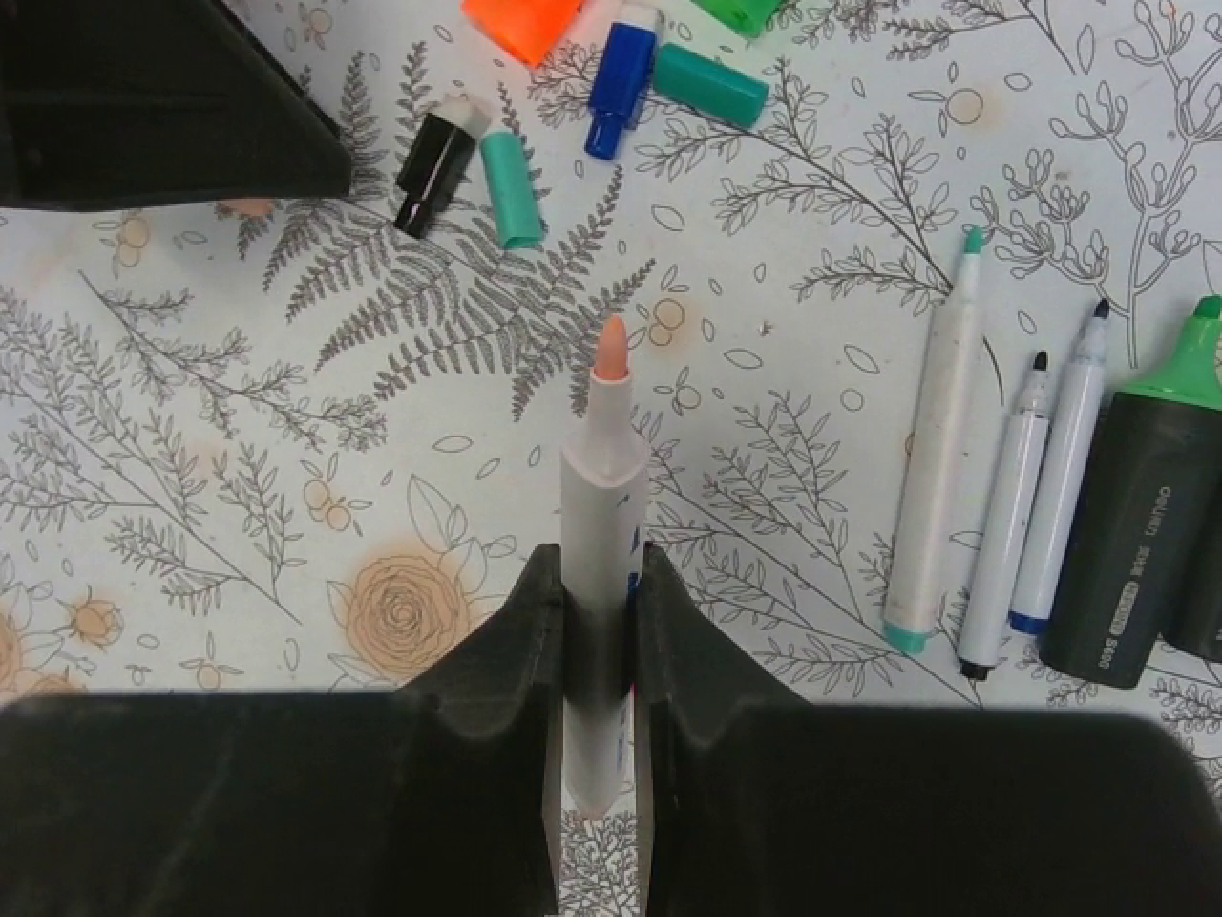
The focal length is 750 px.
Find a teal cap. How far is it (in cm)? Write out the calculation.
Location: (520, 228)
Edge pixels: (499, 133), (523, 245)
Size in pixels = √((523 − 499)² + (245 − 133)²) = 115 px
Actual size ≈ 3.1 cm
Distance = focal length × actual size ÷ size in pixels = 750 × 3.1 ÷ 115 = 20.2 cm
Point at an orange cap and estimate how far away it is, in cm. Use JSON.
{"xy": [527, 27], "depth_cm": 20.2}
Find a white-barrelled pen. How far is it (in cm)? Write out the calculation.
Location: (1024, 440)
Edge pixels: (972, 679), (1044, 354)
Size in pixels = √((1044 − 972)² + (679 − 354)²) = 333 px
Actual size ≈ 8.7 cm
Distance = focal length × actual size ÷ size in pixels = 750 × 8.7 ÷ 333 = 19.6 cm
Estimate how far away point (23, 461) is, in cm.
25.9
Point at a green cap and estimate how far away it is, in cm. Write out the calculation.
Location: (690, 77)
Edge pixels: (656, 64), (761, 109)
Size in pixels = √((761 − 656)² + (109 − 64)²) = 114 px
Actual size ≈ 3.0 cm
Distance = focal length × actual size ÷ size in pixels = 750 × 3.0 ÷ 114 = 19.7 cm
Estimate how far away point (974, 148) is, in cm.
19.5
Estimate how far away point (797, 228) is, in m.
0.205
